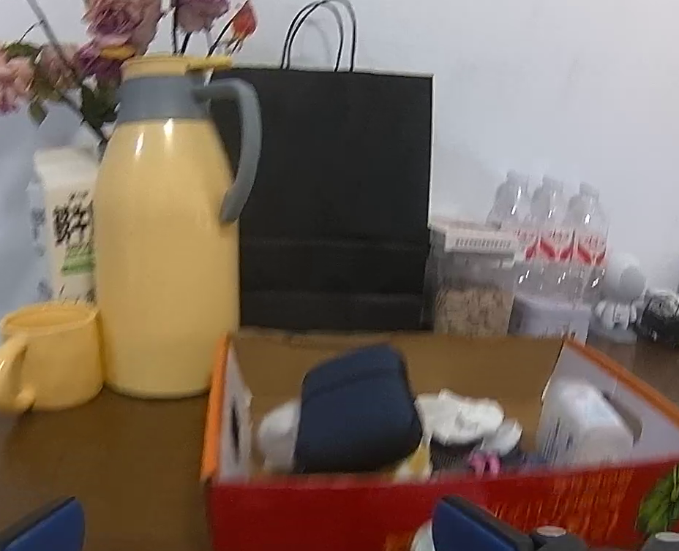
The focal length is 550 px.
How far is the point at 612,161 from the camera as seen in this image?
2.608ft

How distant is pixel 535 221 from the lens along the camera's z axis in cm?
76.4

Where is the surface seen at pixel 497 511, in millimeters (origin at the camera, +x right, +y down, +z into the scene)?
(86, 119, 258)

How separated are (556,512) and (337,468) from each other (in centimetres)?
12.8

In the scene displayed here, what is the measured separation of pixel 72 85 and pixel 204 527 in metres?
0.492

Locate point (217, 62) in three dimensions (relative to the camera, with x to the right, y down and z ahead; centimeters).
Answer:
(-10.0, -19.2, 45.0)

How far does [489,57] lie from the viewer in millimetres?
733

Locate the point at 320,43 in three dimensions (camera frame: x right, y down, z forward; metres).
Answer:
(-0.017, -0.315, 0.693)

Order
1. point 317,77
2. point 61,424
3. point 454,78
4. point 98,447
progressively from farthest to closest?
point 454,78
point 317,77
point 61,424
point 98,447

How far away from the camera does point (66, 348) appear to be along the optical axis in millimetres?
433

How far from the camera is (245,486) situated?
0.232m

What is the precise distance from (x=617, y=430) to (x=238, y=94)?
38.7 cm

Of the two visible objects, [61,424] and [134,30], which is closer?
[61,424]

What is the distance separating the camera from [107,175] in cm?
45.1

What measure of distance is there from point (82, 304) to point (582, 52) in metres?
0.790

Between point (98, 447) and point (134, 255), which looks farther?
point (134, 255)

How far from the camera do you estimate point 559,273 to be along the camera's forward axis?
0.752 m

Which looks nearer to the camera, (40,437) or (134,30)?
(40,437)

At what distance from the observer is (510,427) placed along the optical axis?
39.2 centimetres

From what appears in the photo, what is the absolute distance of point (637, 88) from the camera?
0.777m

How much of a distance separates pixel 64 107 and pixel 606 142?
2.624ft

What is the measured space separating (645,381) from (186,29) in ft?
2.166

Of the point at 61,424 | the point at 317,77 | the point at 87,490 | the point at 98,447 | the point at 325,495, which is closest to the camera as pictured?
the point at 325,495
